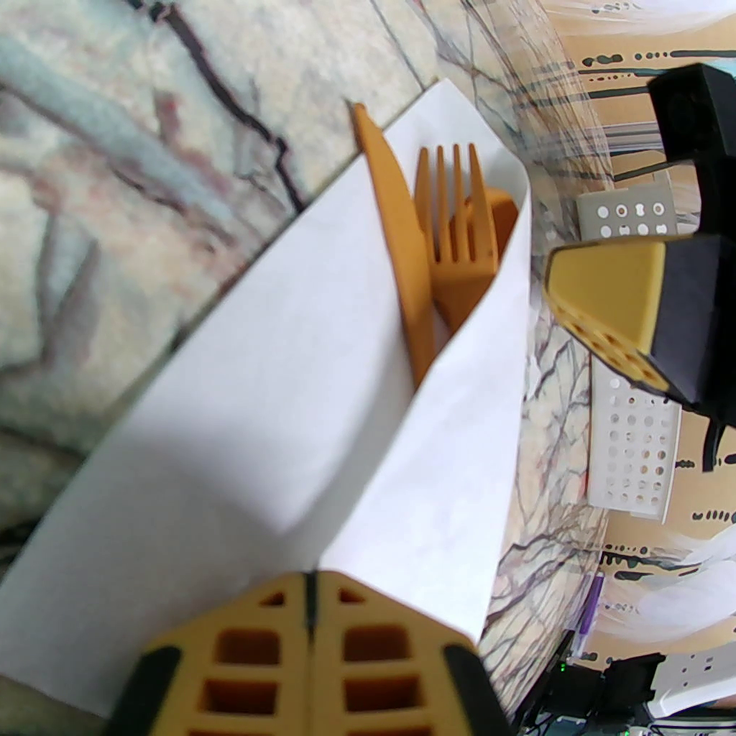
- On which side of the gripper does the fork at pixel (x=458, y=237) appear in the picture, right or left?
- right
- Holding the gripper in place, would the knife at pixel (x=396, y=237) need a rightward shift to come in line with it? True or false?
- false
